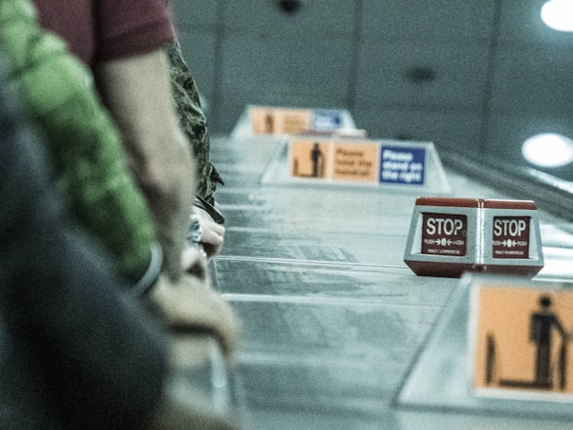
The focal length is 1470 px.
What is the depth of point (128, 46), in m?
1.38
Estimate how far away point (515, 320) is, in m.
1.41
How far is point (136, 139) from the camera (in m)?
1.38
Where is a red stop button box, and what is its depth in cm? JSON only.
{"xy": [474, 237], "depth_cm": 199.2}
